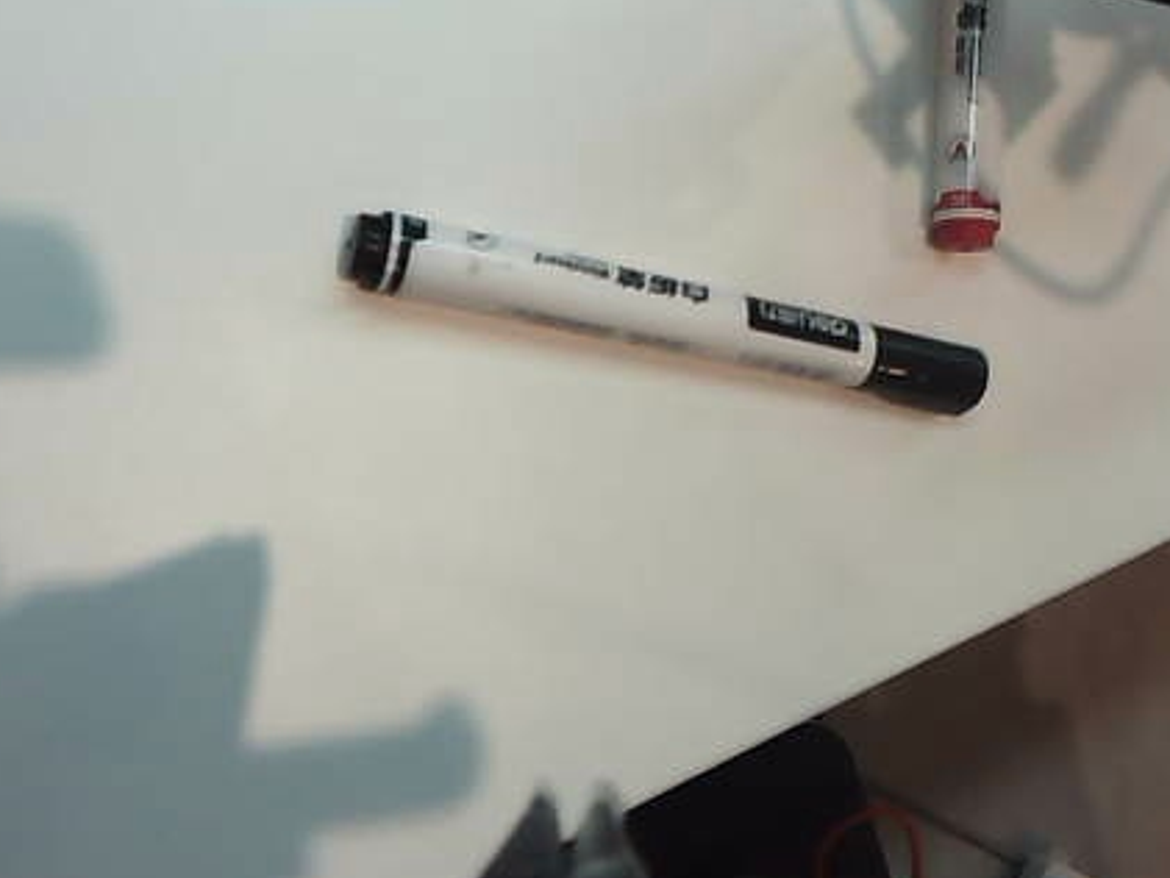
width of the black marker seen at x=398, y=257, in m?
It measures about 0.015 m.
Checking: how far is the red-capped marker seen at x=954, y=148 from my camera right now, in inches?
The red-capped marker seen at x=954, y=148 sits about 11.7 in away.
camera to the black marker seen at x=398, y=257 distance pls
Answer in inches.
The camera is 9.3 in from the black marker seen at x=398, y=257.
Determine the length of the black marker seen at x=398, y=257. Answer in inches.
close to 5.7 in
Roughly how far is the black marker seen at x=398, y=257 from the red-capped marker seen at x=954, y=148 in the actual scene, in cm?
13.6 cm
